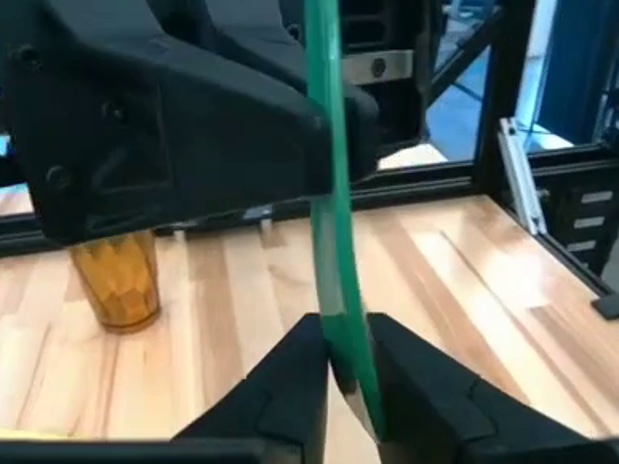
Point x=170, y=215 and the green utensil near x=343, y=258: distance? 4.1 centimeters or so.
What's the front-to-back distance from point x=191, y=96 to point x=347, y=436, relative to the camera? 30.5 centimeters farther.
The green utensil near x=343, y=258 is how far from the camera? 7.8 centimeters from the camera.
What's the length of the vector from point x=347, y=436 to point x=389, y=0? About 31.9 centimeters apart.
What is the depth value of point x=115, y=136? Looks like 11.1 centimeters.
